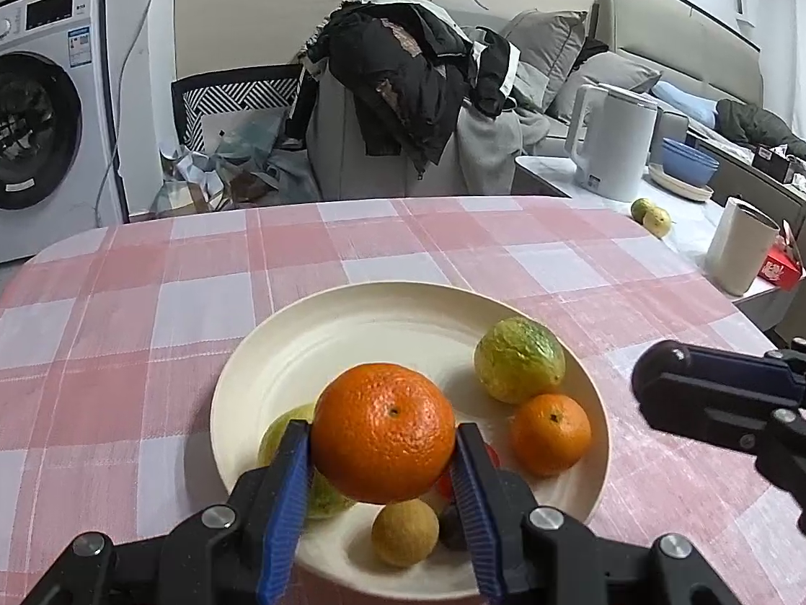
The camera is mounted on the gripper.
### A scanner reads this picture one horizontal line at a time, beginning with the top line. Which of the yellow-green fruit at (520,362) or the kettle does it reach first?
the kettle

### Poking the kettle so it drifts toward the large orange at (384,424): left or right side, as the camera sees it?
right

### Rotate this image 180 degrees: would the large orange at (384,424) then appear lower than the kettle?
no

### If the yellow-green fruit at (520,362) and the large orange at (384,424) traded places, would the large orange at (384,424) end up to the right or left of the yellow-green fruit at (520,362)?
right

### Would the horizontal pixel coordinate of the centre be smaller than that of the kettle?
yes

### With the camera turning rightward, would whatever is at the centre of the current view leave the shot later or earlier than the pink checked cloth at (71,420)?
later

